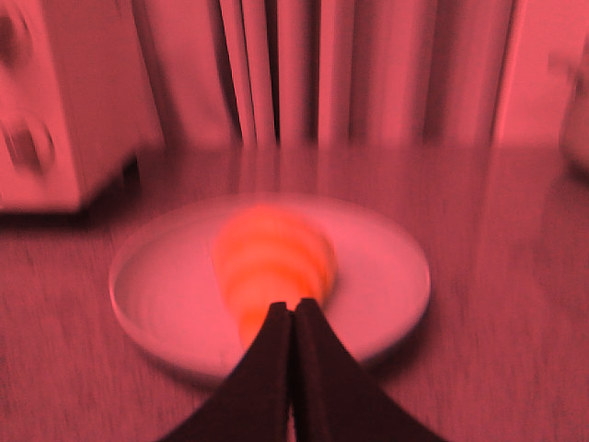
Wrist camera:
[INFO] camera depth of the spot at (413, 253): 12.0 inches
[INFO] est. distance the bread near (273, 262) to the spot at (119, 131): 10.6 inches
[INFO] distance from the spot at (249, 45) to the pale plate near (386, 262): 16.5 inches
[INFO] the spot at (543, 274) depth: 13.1 inches
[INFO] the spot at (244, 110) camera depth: 25.8 inches
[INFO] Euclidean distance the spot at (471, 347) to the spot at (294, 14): 19.5 inches
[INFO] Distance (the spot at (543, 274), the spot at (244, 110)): 18.0 inches
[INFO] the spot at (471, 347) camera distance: 10.1 inches
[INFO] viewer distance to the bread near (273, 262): 10.3 inches
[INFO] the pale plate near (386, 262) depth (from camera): 12.8 inches
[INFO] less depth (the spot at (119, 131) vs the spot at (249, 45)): The spot at (119, 131)
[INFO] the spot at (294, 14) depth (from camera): 23.8 inches
